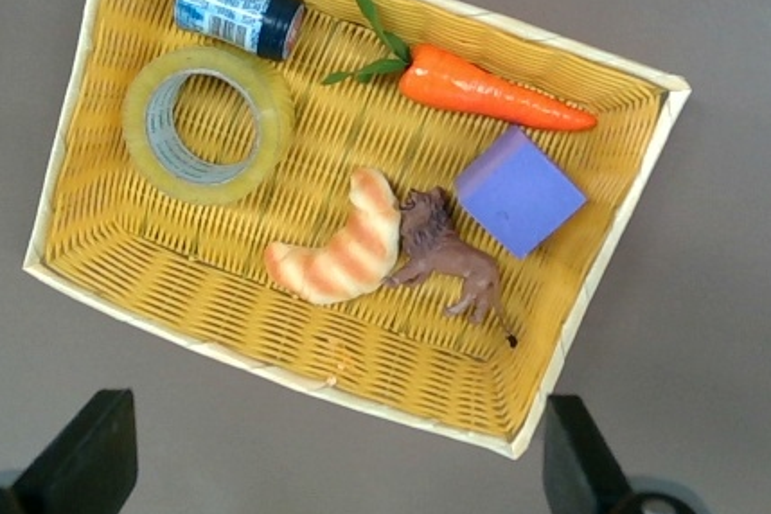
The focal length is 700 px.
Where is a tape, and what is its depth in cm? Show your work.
Location: (166, 162)
Opposite edges: (124, 125), (292, 125)
Span in the image = 292 - 124 = 168 px
Real span ~ 11.5 cm
Distance = focal length * real span / span in the image = 700 * 11.5 / 168 = 47.9 cm
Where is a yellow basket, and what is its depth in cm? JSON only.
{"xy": [155, 261], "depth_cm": 54.2}
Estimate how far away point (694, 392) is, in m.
0.55
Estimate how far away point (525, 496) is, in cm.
57.8
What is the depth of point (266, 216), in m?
0.54
